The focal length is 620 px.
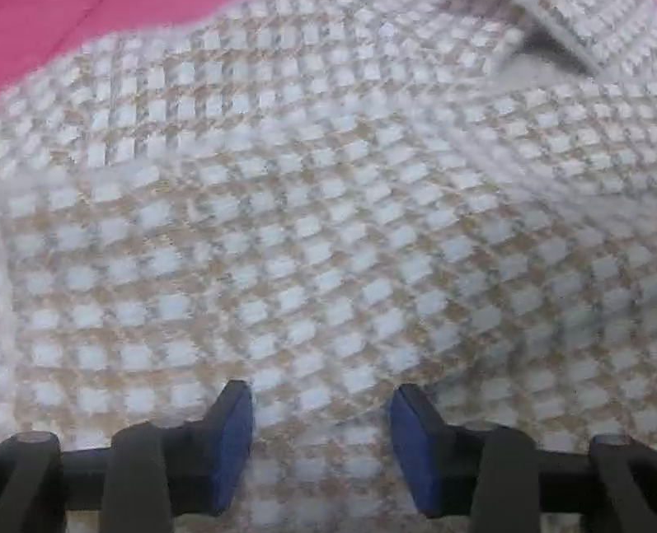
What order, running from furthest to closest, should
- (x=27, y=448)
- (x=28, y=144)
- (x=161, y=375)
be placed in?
(x=28, y=144) → (x=161, y=375) → (x=27, y=448)

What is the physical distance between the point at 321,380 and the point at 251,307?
0.097 feet

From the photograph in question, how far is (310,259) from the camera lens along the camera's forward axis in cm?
18.4

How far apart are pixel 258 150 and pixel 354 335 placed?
7.0cm

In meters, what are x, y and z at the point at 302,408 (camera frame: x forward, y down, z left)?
(0.161, 0.038, 0.007)

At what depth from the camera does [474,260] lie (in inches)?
7.07

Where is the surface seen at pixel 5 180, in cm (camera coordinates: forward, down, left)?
(20.5, -3.1, 12.1)

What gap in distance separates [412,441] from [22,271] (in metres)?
0.126

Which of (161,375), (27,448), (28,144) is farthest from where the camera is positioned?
(28,144)

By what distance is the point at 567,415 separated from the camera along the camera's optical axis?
163 mm

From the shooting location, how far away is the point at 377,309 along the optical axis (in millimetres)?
175

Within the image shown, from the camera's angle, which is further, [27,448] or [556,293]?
[556,293]

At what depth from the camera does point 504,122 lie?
216mm

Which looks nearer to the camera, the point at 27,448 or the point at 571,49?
the point at 27,448

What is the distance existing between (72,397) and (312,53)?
16.1cm

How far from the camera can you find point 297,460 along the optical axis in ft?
0.506

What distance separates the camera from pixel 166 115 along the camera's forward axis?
220 mm

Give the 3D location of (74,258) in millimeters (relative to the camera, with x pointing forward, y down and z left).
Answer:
(174, -2, 76)

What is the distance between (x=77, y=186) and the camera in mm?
183

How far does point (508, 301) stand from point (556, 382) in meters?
0.028

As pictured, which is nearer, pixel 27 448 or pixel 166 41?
pixel 27 448

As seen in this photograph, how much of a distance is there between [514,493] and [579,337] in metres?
0.108

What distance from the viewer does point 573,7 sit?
26.3cm
